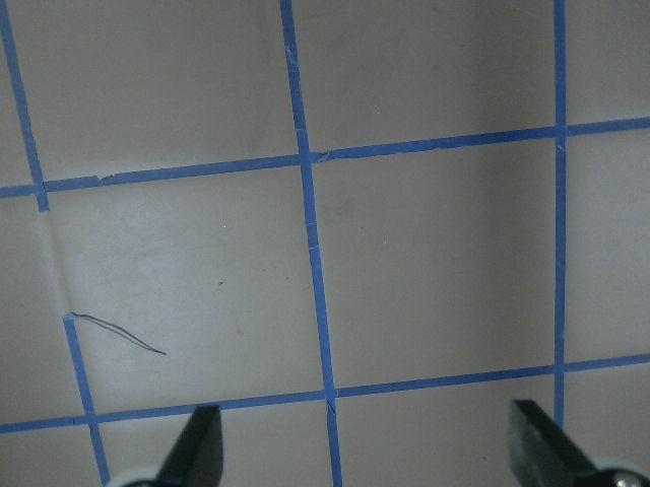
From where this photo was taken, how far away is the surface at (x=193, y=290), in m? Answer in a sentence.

In this image, the depth of the surface at (x=193, y=290) is roughly 0.459 m.

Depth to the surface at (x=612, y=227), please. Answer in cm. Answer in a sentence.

The surface at (x=612, y=227) sits 45.7 cm from the camera.

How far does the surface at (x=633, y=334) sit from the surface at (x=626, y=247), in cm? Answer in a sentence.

The straight-line distance between the surface at (x=626, y=247) and the surface at (x=633, y=334) is 9.4 cm.

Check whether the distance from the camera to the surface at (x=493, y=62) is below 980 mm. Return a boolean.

true

